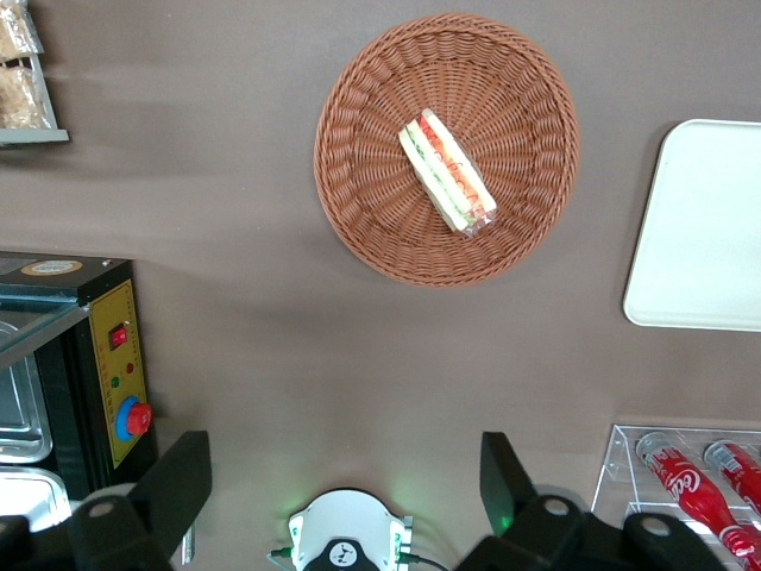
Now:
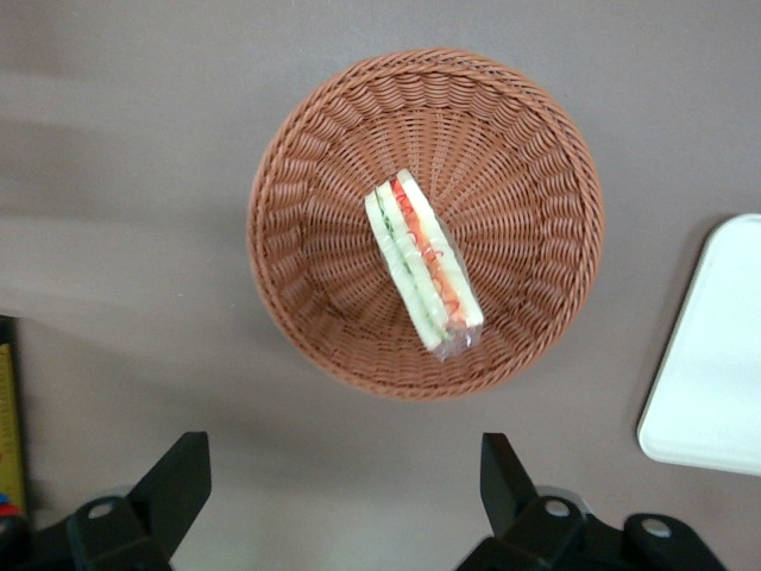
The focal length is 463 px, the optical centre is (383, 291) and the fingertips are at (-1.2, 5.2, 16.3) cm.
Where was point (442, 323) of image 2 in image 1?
[467, 211]
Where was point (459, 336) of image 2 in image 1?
[480, 218]
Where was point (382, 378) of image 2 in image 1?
[422, 273]
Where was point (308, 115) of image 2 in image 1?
[355, 73]
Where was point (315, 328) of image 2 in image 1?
[368, 239]
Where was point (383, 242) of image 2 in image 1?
[416, 162]
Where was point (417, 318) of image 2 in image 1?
[449, 210]
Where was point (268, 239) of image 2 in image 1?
[329, 171]
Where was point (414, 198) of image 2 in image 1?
[436, 127]
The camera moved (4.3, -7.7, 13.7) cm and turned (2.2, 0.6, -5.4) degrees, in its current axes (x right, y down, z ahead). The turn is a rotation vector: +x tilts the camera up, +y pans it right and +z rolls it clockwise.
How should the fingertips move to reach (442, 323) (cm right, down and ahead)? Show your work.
In image 1: (467, 211)
Lens distortion: small
Corrected for the turn = (467, 211) rotated by (-2.2, -0.6, 5.4) degrees = (468, 237)
Disparity in y = 237 - 323 = -86 px
Pixels from centre = 237 - 291 = -54 px
Depth = (focal length * move down - pixels from centre * move ahead) / disparity = (463 * (-7.7) - (-54) * 13.7) / (-86) = (-3565.1 - (-739.8)) / (-86) = -2825.3 / (-86) = 32.9 cm
Right of the camera = (x - centre x) * depth / focal length = (442 - 383) * 32.9 / 463 = 4.2 cm
Down from the camera = (y - centre y) * depth / focal length = (323 - 291) * 32.9 / 463 = 2.3 cm
From the fingertips = (right, down, depth) - fingertips = (4.2, 2.3, 32.9) - (-1.2, 5.2, 16.3) = (5.4, -2.9, 16.6) cm
Would the fingertips close on that exact spot? no
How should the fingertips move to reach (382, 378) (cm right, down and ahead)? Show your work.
In image 1: (422, 273)
Lens distortion: small
Corrected for the turn = (422, 273) rotated by (-2.2, -0.6, 5.4) degrees = (418, 294)
Disparity in y = 294 - 378 = -84 px
Pixels from centre = 294 - 291 = 3 px
Depth = (focal length * move down - pixels from centre * move ahead) / disparity = (463 * (-7.7) - 3 * 13.7) / (-84) = (-3565.1 - 41.1) / (-84) = -3606.2 / (-84) = 42.9 cm
Right of the camera = (x - centre x) * depth / focal length = (382 - 383) * 42.9 / 463 = -0.1 cm
Down from the camera = (y - centre y) * depth / focal length = (378 - 291) * 42.9 / 463 = 8.1 cm
From the fingertips = (right, down, depth) - fingertips = (-0.1, 8.1, 42.9) - (-1.2, 5.2, 16.3) = (1.1, 2.9, 26.6) cm
Would the fingertips close on that exact spot? no
